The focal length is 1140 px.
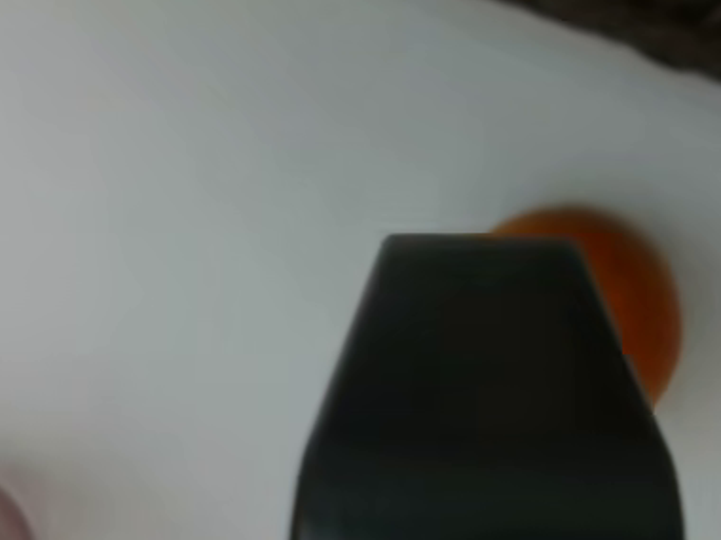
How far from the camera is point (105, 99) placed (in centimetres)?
38.2

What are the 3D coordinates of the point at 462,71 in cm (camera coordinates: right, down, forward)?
(3.2, -6.3, 36.3)

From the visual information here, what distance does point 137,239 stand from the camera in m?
0.38

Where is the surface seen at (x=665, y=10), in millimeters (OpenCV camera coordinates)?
(67, -57, 252)

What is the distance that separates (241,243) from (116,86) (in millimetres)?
66

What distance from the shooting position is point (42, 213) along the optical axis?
15.11 inches

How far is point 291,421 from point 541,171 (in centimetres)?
11.2

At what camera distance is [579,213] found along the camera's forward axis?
1.142 ft

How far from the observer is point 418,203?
36.2cm

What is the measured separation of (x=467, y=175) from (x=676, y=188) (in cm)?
6.4

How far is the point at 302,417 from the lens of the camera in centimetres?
36.3

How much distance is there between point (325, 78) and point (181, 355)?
0.328 ft

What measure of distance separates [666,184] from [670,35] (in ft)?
0.33

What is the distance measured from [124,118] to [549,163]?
0.453 ft

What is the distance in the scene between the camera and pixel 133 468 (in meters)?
0.37

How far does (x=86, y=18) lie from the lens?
1.263 feet

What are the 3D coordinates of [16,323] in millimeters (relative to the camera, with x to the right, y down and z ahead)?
(-112, 18, 383)

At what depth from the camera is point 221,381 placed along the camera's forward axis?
0.37 metres
